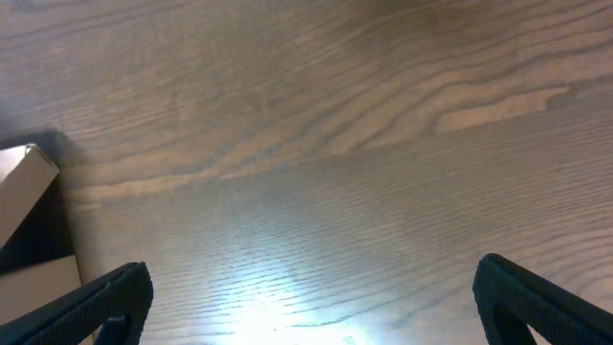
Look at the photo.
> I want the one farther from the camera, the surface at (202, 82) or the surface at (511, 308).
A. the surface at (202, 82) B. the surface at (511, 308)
A
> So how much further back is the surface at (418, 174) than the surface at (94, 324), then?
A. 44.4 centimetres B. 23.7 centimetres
B
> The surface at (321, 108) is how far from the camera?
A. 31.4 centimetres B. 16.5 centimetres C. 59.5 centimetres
A
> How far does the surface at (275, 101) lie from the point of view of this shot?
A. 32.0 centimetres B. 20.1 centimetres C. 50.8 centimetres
A
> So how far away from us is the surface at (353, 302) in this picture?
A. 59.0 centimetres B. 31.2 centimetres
B
